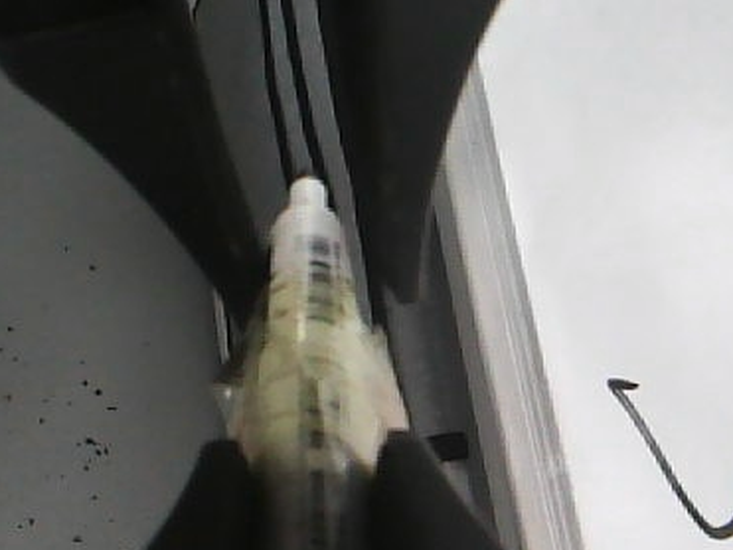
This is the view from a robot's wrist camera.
Operator: Depth reading at point x=161, y=467?
A) 531 millimetres B) 4556 millimetres C) 2226 millimetres D) 1088 millimetres
Robot: D) 1088 millimetres
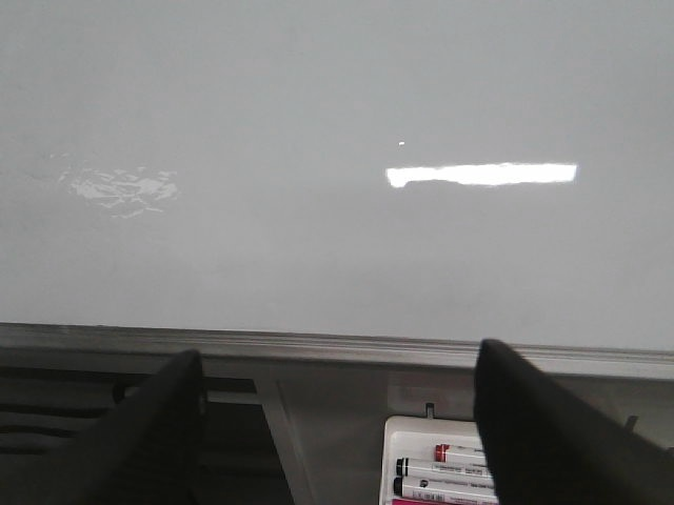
Operator: Depth reading at point x=450, y=140?
A) 326 millimetres B) 711 millimetres
Robot: A) 326 millimetres
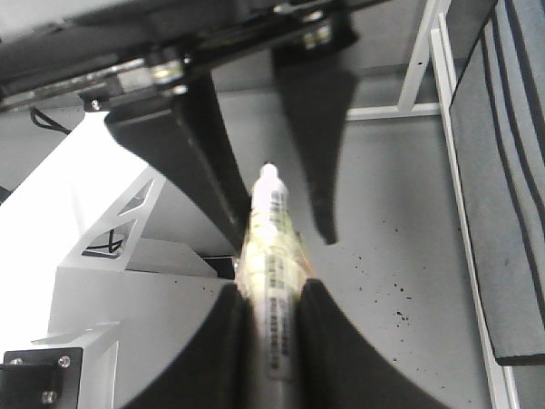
Operator: Depth reading at point x=455, y=320?
A) 1036 millimetres B) 661 millimetres C) 1624 millimetres
Robot: A) 1036 millimetres
